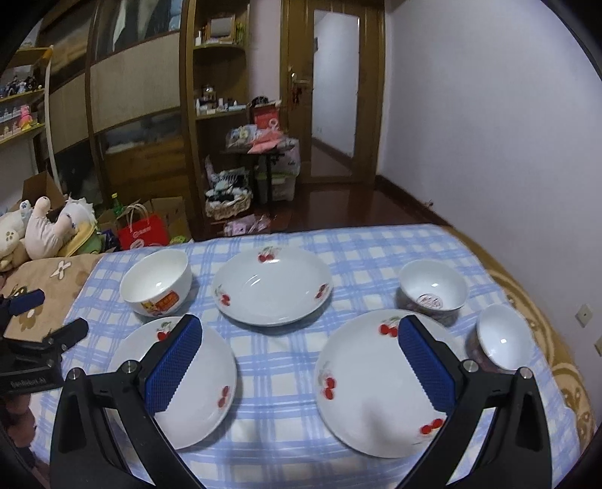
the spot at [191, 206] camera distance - 1.34 meters.
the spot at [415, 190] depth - 1.64 meters.
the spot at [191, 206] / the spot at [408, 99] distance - 1.81 meters.
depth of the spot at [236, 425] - 0.19 meters.
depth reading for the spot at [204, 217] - 1.33 meters.
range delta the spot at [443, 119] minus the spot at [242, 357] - 0.88 meters.
